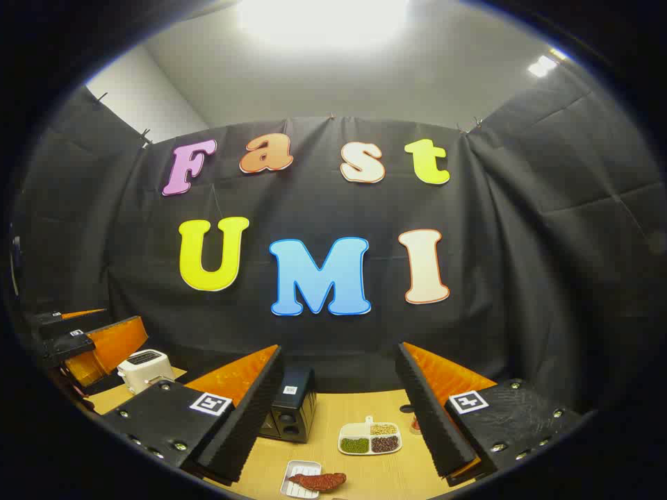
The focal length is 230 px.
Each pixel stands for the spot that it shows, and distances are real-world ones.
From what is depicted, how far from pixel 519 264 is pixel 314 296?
0.762 metres

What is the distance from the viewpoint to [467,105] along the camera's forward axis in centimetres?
139.7

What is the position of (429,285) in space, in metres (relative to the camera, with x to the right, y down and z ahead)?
(0.332, 0.138, 0.717)

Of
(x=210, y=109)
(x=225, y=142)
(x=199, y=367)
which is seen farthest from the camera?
(x=210, y=109)

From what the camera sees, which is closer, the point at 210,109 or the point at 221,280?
the point at 221,280

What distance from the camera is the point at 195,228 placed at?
0.753m

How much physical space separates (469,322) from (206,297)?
38.60 inches

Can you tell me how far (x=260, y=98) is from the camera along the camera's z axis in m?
1.552

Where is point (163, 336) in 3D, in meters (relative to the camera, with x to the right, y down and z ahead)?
(-0.720, 0.406, 0.662)

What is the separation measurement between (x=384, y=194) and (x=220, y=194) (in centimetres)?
63.9

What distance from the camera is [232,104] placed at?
156.8 cm

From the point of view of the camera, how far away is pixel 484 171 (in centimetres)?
77.4

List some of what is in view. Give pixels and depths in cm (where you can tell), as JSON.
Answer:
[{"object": "white toaster", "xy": [144, 368]}, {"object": "small white tray", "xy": [301, 467]}, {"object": "oven", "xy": [289, 413], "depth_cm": 34.3}]

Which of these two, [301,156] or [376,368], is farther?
[301,156]

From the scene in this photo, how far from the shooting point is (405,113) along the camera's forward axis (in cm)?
166.8

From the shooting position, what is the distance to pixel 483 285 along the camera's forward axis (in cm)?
69.3

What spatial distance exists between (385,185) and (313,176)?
27.8cm

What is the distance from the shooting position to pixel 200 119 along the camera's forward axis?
5.456 ft
